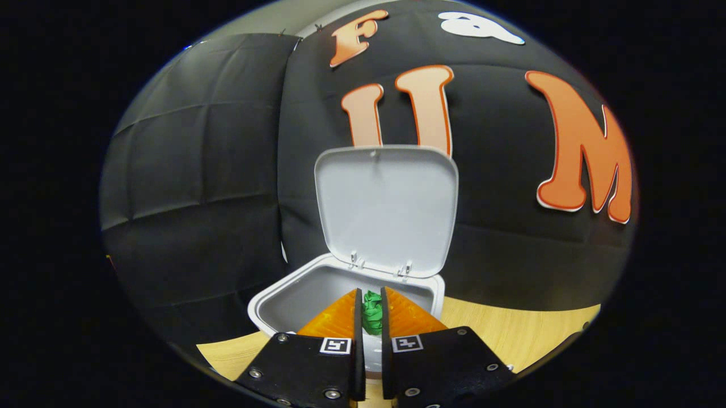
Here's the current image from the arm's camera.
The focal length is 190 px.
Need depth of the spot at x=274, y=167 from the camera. 21.7 in
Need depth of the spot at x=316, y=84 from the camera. 13.1 in
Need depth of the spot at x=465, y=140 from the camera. 13.7 in
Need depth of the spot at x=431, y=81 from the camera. 9.1 in
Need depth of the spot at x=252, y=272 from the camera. 24.6 in
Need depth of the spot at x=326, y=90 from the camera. 13.1 in
